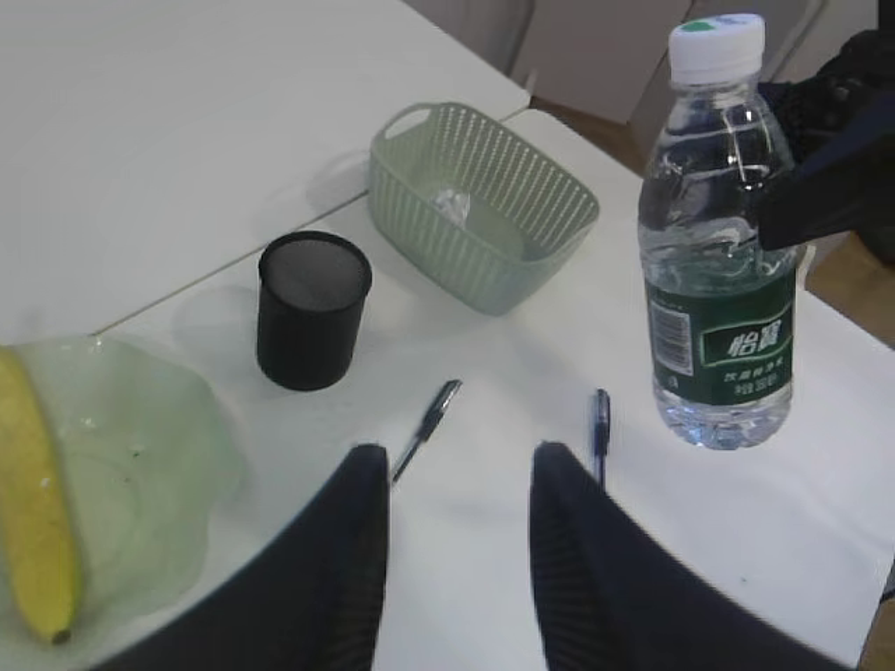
tool tip to the plate near (141, 435) (cm) = 43.4
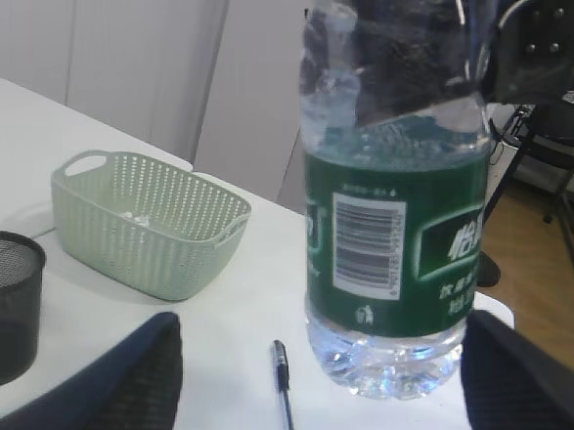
tool tip to the black pen holder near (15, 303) (cm) = 33.9
